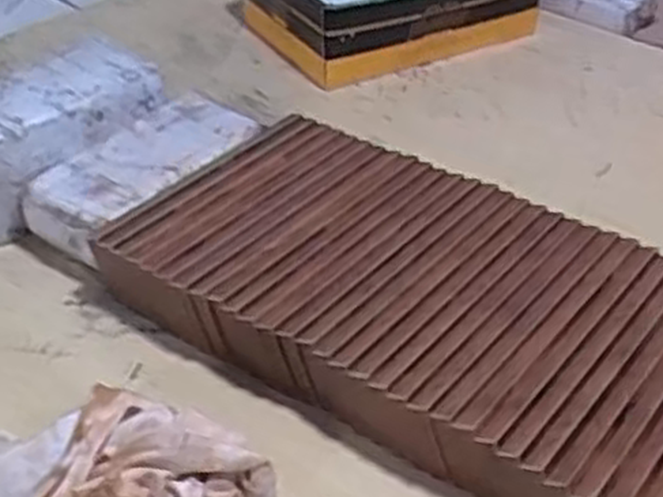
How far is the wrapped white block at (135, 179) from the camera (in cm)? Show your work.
Opposite edges: (44, 242), (214, 101)
Physical size ≈ 19.7 cm
Size in the image = √((214 − 44)² + (242 − 101)²) = 221 px
Focal length ≈ 940 px
Distance = focal length × physical size / size in the image = 940 × 19.7 / 221 = 83.8 cm
